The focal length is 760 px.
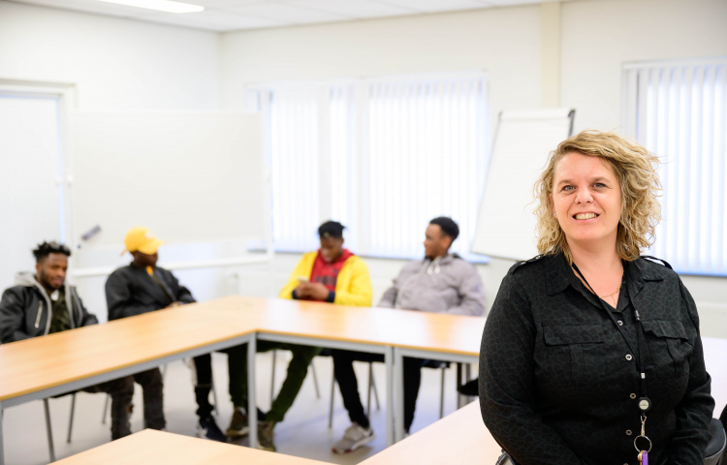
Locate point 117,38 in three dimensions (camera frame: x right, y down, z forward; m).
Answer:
(-1.89, -1.50, 5.86)

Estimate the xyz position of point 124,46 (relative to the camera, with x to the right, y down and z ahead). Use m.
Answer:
(-1.86, -1.45, 5.92)

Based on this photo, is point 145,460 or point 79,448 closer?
point 145,460

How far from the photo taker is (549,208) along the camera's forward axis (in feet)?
5.82

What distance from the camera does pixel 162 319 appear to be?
13.9 feet

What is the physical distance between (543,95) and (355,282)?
2009 millimetres

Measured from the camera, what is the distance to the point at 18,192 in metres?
5.50

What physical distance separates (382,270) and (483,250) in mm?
1367

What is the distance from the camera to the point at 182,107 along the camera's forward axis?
21.2 ft

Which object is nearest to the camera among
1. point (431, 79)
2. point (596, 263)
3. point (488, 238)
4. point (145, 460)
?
point (596, 263)

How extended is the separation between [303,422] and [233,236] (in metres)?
1.83

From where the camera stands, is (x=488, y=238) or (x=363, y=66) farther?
(x=363, y=66)

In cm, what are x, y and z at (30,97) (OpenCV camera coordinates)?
(-241, -98, 549)

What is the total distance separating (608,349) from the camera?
1.60 meters

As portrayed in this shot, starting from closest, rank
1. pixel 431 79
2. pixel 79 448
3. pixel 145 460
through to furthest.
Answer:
pixel 145 460, pixel 79 448, pixel 431 79

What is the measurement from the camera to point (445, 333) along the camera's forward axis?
12.2 feet

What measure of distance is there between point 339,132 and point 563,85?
1.90m

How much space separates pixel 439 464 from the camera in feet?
7.25

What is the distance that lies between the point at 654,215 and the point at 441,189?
4279 mm

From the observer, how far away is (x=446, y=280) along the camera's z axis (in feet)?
14.9

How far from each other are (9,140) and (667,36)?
461 centimetres

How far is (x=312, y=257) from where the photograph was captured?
4.91 metres
